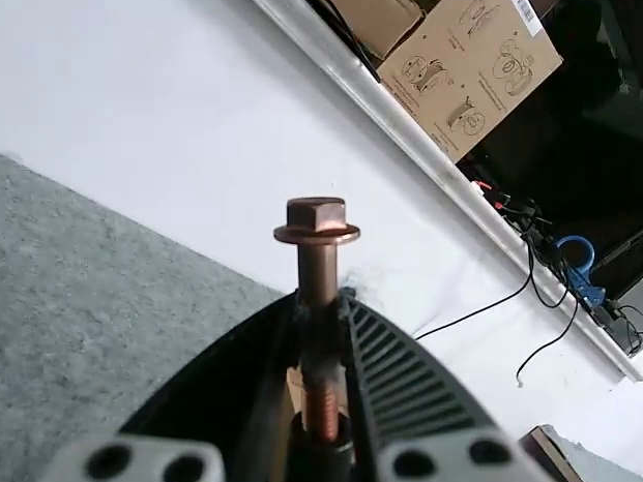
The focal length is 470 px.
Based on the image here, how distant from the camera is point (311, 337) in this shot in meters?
0.121

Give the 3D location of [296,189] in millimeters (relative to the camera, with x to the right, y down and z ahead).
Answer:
(-29, -59, 534)

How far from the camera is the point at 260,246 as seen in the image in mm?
561

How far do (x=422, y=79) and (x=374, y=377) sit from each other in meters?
0.486

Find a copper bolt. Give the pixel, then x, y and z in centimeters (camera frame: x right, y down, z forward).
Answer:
(316,252), at (-0.1, 0.3, 11.5)

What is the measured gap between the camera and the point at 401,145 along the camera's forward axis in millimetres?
549

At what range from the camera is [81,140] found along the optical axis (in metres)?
0.417

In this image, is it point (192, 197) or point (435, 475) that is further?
point (192, 197)

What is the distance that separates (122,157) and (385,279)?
0.394 m

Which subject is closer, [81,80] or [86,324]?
[86,324]

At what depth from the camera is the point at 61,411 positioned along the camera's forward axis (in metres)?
0.256

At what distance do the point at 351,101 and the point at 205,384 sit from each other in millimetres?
445

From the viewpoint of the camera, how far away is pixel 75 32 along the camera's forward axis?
369 millimetres

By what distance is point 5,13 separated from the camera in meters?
0.344

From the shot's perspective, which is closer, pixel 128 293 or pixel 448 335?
pixel 128 293

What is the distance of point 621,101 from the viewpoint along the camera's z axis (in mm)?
899

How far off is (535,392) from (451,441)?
1.064 meters

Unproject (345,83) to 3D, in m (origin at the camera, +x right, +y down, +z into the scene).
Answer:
(0.024, -0.159, 0.473)
